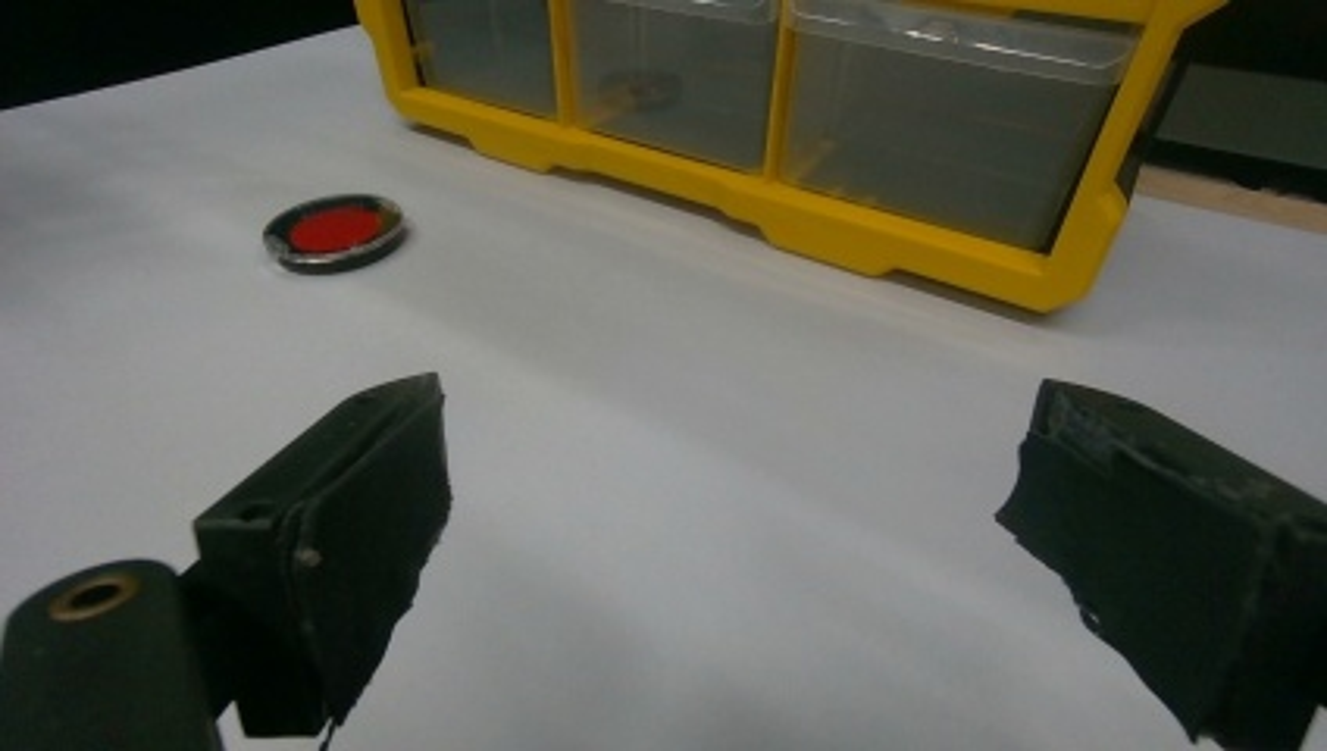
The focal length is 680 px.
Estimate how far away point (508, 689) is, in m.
0.161
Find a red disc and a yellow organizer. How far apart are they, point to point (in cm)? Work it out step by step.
Red disc: at (339, 226), depth: about 31.5 cm
Yellow organizer: at (906, 132), depth: about 26.6 cm
Offset across the image: about 24.7 cm
Depth offset = 31.5 - 26.6 = 4.9 cm
Total distance = sqrt(offset across the image^2 + depth offset^2) = sqrt(24.7^2 + 4.9^2) = 25.2 cm
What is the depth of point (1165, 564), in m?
0.069
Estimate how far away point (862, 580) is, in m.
0.183
